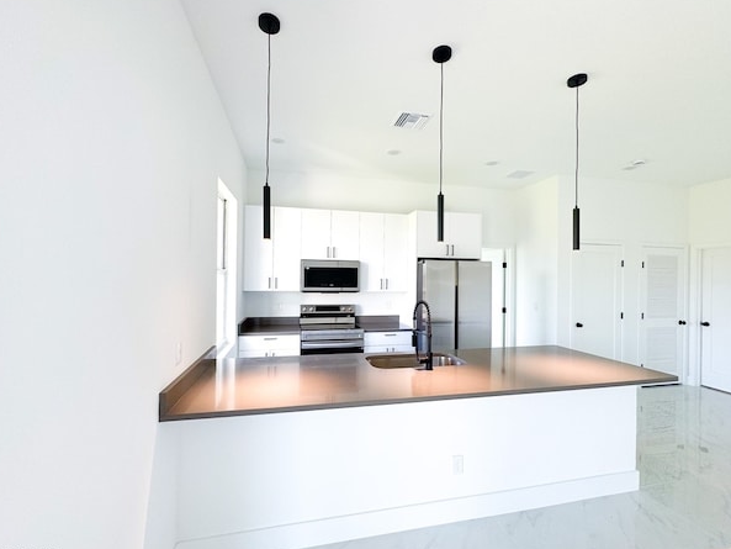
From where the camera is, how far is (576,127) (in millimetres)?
3098

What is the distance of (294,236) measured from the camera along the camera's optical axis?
4.17 m

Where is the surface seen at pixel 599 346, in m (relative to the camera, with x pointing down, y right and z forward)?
(0.99, 3.22, 4.74)

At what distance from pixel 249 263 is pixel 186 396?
8.34 ft

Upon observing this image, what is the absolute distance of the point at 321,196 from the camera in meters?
4.58

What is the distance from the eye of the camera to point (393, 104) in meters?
2.71

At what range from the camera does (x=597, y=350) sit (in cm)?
472

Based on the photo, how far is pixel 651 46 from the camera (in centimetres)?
203

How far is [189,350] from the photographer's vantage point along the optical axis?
6.21 feet

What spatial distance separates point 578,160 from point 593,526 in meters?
3.61

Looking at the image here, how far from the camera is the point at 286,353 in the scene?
3851mm

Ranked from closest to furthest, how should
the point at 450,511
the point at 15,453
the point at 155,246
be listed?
the point at 15,453 → the point at 155,246 → the point at 450,511

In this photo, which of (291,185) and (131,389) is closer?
(131,389)

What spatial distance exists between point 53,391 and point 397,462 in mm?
1719

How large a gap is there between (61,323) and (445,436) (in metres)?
1.95

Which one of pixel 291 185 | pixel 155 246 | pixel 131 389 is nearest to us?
pixel 131 389

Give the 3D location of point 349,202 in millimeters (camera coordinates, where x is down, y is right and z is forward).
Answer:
(-984, -229, 4686)

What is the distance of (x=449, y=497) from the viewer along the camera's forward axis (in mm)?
2074

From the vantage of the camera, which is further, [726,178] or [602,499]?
[726,178]

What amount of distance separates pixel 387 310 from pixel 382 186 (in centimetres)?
174

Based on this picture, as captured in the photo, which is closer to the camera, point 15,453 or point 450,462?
point 15,453

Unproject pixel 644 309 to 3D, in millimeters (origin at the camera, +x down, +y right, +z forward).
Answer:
(504, 4023, 4986)

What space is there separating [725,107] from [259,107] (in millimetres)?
3736
